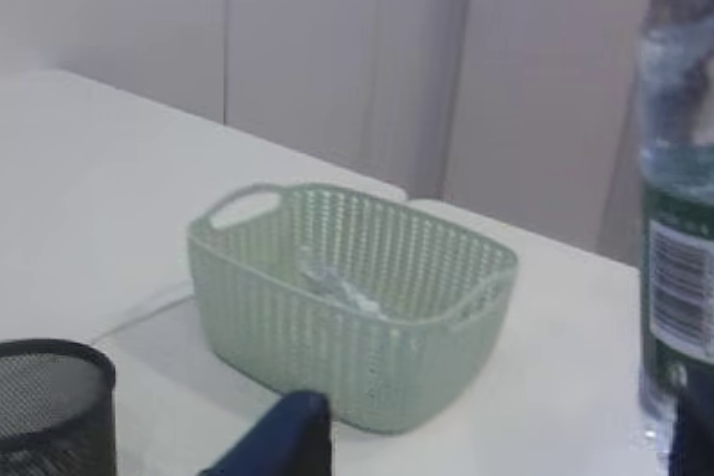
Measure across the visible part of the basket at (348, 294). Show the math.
True span ≈ 21.1 cm
Opposite edges: (187, 243), (488, 356)
Span in pixels = √((488 − 187)² + (356 − 243)²) = 322 px
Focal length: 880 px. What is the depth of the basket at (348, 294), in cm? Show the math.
Depth = focal length × true span ÷ span in pixels = 880 × 21.1 ÷ 322 = 57.7 cm
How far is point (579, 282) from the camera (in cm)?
79.7
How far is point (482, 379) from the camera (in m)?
0.634
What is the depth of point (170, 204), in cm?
84.2
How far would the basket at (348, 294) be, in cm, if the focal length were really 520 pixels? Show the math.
Depth = focal length × true span ÷ span in pixels = 520 × 21.1 ÷ 322 = 34.1 cm
